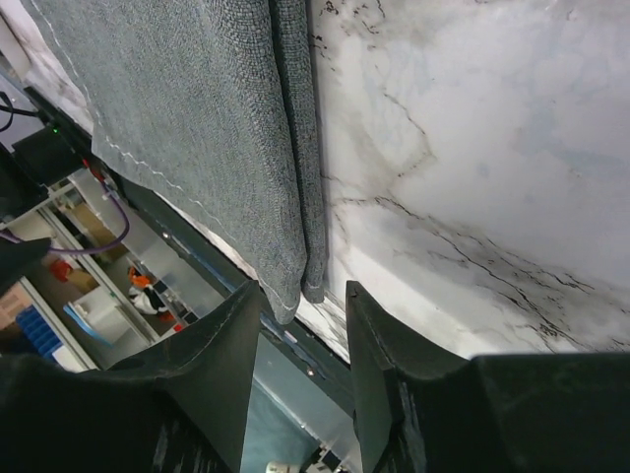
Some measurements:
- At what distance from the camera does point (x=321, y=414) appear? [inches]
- 21.5 in
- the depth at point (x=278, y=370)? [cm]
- 55.8 cm
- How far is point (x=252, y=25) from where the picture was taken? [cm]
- 10.0 cm
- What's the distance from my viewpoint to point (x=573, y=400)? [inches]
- 1.2 in
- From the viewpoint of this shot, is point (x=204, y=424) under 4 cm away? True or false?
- false
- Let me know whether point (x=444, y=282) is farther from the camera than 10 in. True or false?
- false
